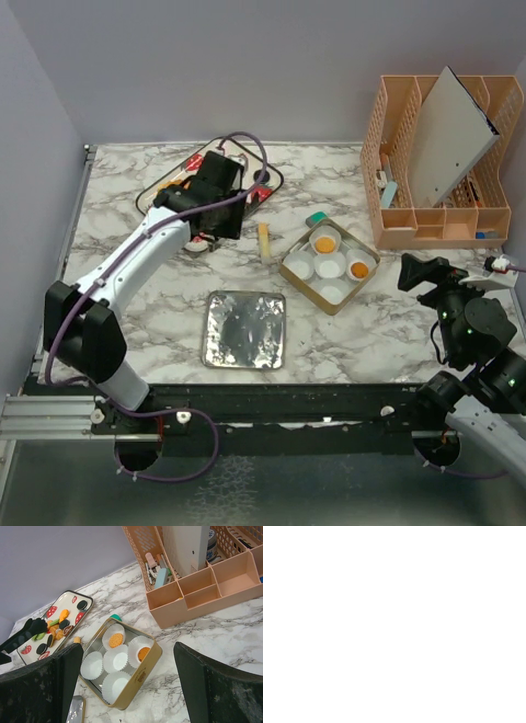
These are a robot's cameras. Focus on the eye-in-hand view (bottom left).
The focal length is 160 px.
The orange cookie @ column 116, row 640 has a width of 4.8 cm.
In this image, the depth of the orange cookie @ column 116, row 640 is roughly 46.6 cm.
